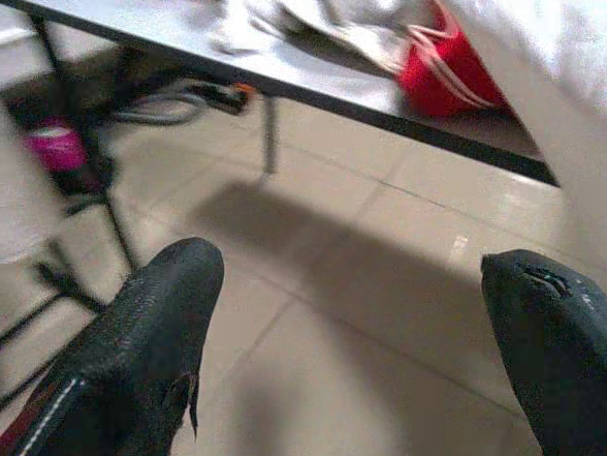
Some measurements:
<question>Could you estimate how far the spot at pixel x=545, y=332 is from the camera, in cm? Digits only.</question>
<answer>7.1</answer>
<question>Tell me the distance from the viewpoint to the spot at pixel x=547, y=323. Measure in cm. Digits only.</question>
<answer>7.1</answer>
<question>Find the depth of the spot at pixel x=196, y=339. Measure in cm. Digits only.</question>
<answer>7.8</answer>
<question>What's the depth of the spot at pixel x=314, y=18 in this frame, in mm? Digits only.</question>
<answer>359</answer>
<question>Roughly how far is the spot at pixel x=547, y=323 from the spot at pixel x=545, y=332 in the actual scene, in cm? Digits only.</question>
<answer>0.2</answer>
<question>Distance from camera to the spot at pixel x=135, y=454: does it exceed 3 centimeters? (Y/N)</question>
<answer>Y.</answer>
